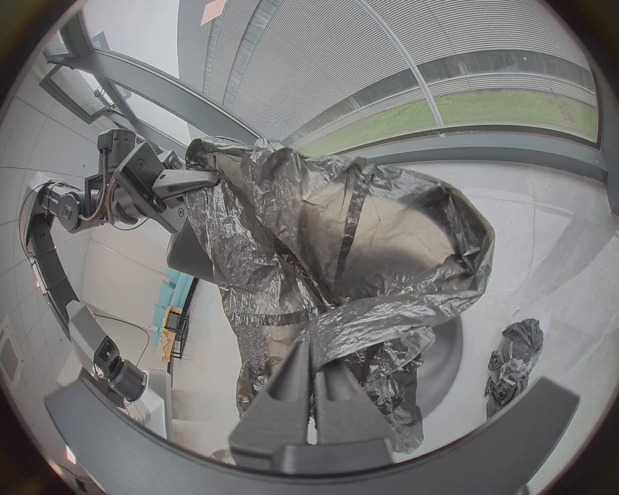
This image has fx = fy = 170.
Q1. Could you estimate how far pixel (191, 164) is from the camera?
A. 14 centimeters
B. 7 centimeters
C. 3 centimeters
A1. A

Q2. I need the actual distance from pixel (226, 206) to pixel (391, 151), not the on-screen one.
A. 58 centimeters
B. 27 centimeters
A2. A

Q3. From where the camera sits, does pixel (219, 219) lie nearer than pixel (404, 142)?
A. Yes
B. No
A3. A

